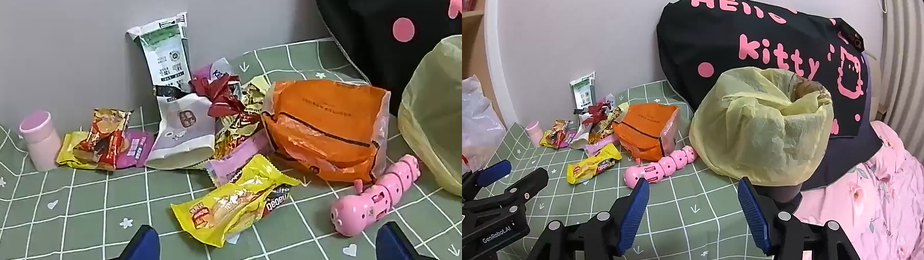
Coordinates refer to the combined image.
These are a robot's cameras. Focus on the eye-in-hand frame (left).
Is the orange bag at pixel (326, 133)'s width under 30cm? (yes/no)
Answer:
yes
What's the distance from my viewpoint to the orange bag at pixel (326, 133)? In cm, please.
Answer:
Depth: 34.5cm.
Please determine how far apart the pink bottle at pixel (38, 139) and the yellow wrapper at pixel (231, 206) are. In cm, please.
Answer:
Just about 26.5cm.
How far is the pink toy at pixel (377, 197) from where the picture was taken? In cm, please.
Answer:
The camera is 28.2cm from the pink toy at pixel (377, 197).
